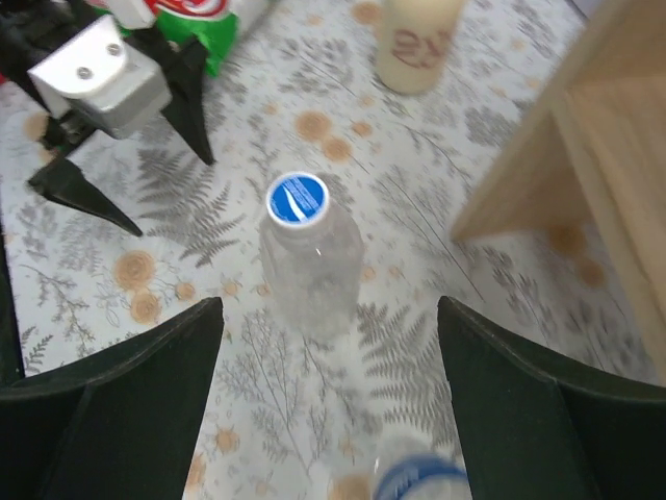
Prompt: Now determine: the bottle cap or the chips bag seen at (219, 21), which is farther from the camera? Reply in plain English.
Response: Probably the chips bag.

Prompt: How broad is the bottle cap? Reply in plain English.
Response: Roughly 2.8 cm.

